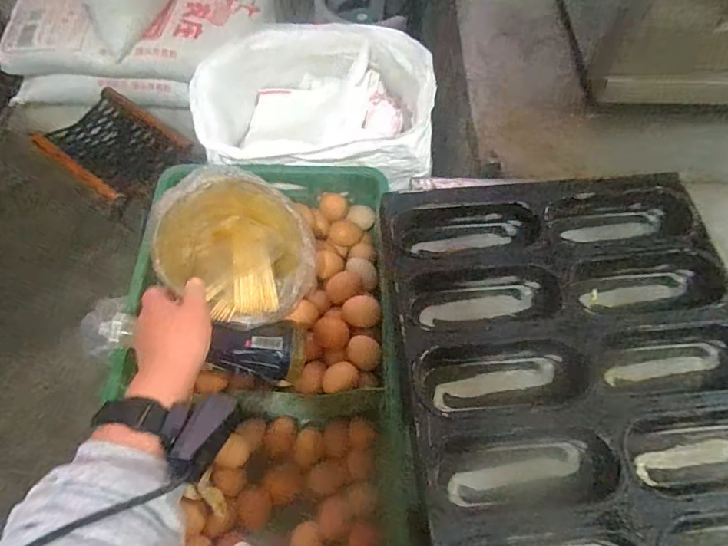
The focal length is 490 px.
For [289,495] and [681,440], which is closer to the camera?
[681,440]

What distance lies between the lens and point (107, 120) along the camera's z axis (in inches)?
51.75

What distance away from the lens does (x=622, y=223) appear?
65.3 centimetres

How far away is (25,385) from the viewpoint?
51.75 inches

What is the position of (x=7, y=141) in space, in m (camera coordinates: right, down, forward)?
(-1.158, -0.428, 1.594)

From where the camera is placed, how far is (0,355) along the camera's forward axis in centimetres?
132.4

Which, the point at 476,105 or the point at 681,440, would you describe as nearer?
the point at 681,440

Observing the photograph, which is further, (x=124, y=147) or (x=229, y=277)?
(x=124, y=147)

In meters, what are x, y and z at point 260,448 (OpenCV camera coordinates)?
(-0.137, 0.234, 0.653)

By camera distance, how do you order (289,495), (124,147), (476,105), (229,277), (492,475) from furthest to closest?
(124,147) > (476,105) > (289,495) > (229,277) > (492,475)

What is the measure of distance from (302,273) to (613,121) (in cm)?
61.0

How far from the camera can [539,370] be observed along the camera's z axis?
561 mm

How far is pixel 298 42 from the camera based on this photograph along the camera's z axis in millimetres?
856

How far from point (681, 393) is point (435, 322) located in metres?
0.273

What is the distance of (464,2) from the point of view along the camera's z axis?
3.030 feet

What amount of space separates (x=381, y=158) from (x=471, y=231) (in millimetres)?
176

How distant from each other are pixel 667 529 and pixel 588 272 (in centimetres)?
28.5

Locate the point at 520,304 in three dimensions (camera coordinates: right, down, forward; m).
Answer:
(0.192, 0.038, 0.605)

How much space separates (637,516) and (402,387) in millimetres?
251

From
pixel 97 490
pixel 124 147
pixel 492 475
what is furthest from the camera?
pixel 124 147

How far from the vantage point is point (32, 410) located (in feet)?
4.295

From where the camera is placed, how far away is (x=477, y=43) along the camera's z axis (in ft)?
2.962

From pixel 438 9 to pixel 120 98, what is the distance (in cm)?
86.1
